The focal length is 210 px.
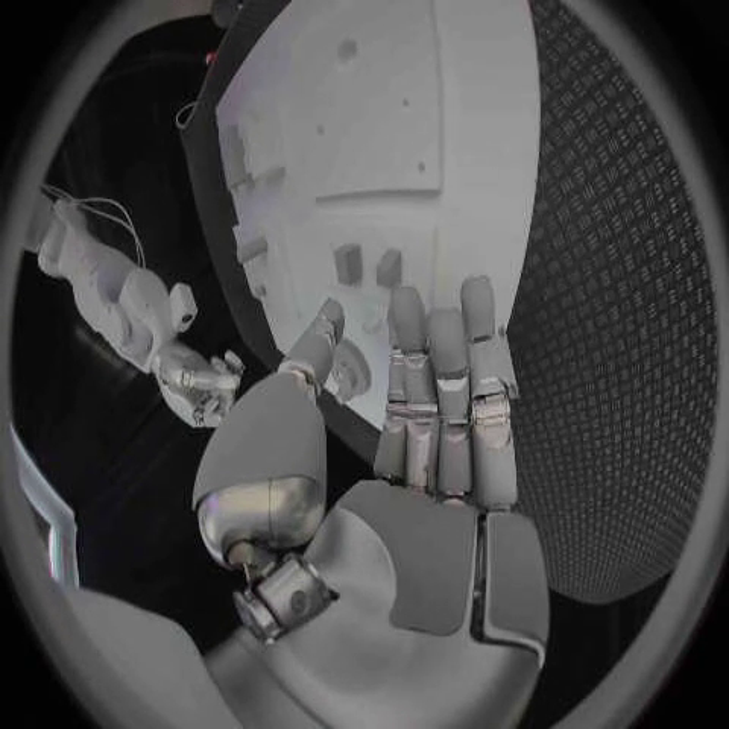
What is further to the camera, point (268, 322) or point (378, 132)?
point (268, 322)

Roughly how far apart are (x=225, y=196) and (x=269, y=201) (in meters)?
0.191

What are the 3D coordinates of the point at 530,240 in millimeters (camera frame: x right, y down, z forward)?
(87, -54, 84)

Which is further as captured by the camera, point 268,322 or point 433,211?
point 268,322

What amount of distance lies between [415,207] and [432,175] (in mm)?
22

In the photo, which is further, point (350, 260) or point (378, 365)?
point (378, 365)

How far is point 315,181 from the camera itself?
13.9cm

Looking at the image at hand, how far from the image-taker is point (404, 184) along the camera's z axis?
10.4 centimetres

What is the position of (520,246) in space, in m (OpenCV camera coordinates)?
(0.083, -0.052, 0.088)

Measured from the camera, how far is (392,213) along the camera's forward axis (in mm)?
124

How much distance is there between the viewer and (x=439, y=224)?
0.361 ft

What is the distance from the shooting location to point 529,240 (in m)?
0.085

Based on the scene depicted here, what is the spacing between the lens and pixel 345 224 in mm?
142

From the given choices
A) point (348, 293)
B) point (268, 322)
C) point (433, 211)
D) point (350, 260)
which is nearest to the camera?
point (433, 211)

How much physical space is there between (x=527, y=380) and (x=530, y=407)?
0.021m

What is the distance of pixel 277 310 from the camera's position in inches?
12.52

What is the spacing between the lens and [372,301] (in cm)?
17.2

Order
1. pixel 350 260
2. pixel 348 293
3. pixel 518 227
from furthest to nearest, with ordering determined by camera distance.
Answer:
pixel 348 293 > pixel 350 260 > pixel 518 227

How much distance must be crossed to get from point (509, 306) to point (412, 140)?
0.096 m

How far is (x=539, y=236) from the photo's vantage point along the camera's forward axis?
0.079 meters

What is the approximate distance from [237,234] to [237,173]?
0.107 meters

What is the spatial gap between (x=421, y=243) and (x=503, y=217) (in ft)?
0.166

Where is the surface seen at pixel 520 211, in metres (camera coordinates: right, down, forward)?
(0.079, -0.064, 0.079)
